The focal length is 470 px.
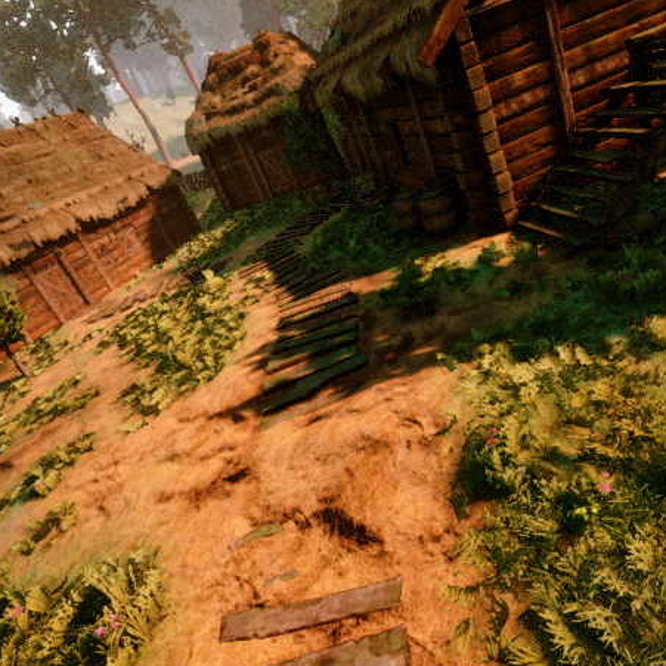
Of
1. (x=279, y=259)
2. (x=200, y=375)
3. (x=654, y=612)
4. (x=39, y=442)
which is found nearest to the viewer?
(x=654, y=612)

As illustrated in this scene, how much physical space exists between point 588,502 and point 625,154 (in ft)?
18.3

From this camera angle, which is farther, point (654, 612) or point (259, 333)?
point (259, 333)

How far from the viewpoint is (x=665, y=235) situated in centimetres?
600

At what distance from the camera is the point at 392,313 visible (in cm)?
748

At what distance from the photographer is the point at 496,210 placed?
27.8ft

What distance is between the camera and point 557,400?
13.9ft

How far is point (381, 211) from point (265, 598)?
1062 cm

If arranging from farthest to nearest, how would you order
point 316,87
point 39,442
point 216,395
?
point 316,87
point 39,442
point 216,395

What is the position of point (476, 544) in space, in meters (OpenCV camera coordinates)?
(1.04, 1.51, 3.49)

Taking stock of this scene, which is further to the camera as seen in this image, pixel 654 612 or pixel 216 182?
pixel 216 182

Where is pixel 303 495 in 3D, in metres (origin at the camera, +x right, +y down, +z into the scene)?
(-0.26, 1.51, 4.64)

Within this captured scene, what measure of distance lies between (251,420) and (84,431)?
340 centimetres

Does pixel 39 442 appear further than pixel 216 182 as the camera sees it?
No

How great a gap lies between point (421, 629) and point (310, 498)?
1587mm

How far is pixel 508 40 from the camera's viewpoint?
748cm

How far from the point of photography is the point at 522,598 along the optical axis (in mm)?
3121

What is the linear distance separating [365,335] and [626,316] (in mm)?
3568

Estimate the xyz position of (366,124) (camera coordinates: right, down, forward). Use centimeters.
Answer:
(100, -608, 1321)

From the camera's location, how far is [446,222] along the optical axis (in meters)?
9.15

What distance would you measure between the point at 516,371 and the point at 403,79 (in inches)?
293

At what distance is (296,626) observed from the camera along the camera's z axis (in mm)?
3617

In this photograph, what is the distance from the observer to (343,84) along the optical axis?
12.5 metres
